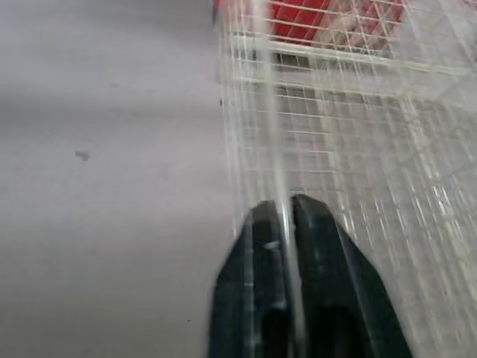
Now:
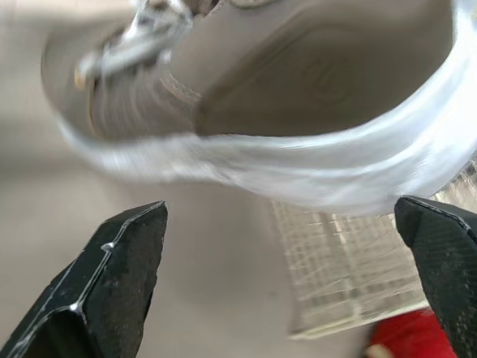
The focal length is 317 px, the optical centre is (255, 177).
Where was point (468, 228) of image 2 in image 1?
on the gripper
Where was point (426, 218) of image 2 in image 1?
on the gripper
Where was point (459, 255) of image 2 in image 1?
on the gripper
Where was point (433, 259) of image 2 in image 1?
on the gripper
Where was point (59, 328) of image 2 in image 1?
on the gripper
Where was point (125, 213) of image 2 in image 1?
on the gripper
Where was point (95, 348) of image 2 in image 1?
on the gripper
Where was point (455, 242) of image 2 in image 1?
on the gripper
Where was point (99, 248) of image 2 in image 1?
on the gripper
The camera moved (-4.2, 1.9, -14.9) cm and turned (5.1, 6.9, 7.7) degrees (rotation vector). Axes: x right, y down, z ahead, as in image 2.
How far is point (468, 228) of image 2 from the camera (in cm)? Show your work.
Same point in image 1: it moves with the camera, so can't triangulate
Estimated depth ≈ 7.1 cm
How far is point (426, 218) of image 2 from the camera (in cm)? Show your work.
Same point in image 1: it moves with the camera, so can't triangulate
Estimated depth ≈ 8.7 cm
